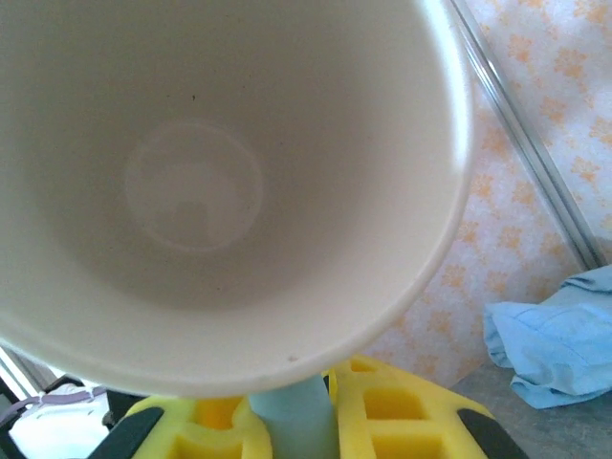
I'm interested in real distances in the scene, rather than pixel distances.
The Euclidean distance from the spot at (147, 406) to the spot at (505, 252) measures 818 millimeters.
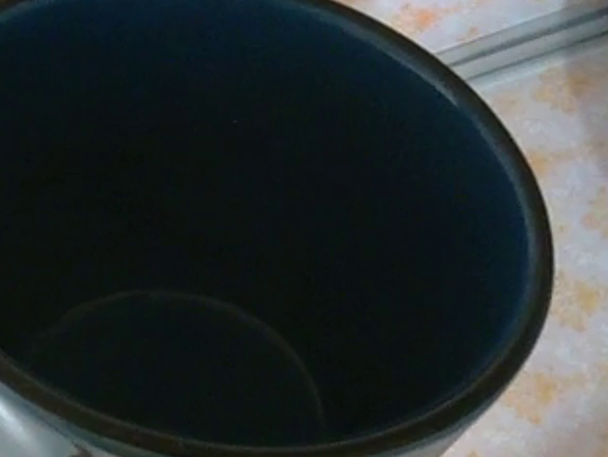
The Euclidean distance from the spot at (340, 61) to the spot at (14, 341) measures 81 millimeters.
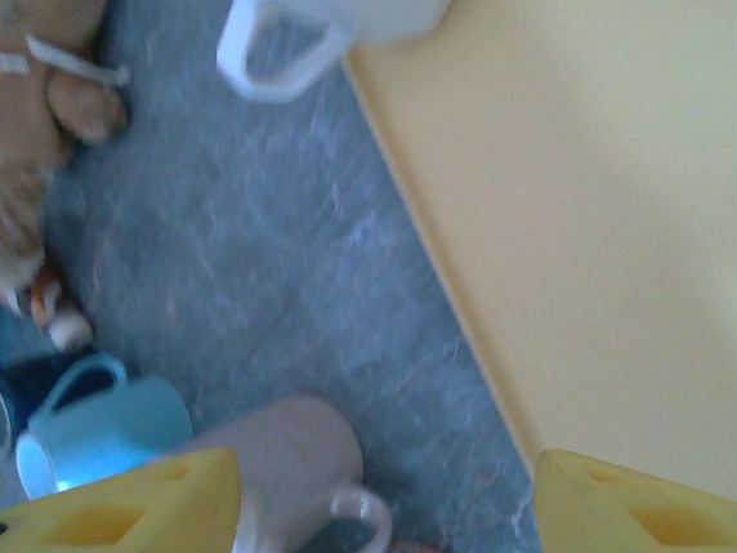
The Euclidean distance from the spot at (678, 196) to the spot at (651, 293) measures 44 millimeters.
